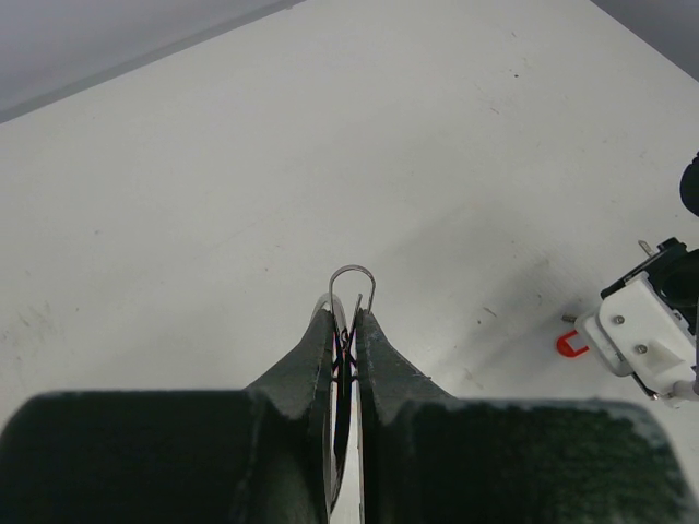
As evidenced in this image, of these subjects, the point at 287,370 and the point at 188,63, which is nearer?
the point at 287,370

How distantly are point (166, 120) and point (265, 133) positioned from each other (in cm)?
11.2

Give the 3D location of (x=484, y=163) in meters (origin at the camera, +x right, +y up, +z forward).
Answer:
(0.155, 0.119, 0.492)

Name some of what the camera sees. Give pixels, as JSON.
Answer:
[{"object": "keyring", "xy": [353, 288]}]

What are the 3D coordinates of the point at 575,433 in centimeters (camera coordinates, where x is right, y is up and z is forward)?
(1.7, -1.3, 3.2)

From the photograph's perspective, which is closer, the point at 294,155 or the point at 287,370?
the point at 287,370

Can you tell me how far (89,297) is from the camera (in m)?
0.387

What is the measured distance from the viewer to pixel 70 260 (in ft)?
1.310

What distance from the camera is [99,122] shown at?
0.465 metres

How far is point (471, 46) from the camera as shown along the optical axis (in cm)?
57.2

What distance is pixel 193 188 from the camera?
44.3 centimetres

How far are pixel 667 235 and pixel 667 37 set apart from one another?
37.0 cm

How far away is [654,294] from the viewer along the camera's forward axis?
0.844ft

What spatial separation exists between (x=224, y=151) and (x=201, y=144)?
0.087ft

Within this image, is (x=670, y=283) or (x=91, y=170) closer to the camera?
(x=670, y=283)

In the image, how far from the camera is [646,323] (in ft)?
0.807

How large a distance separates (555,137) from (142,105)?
488 millimetres

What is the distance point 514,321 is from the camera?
1.364 ft
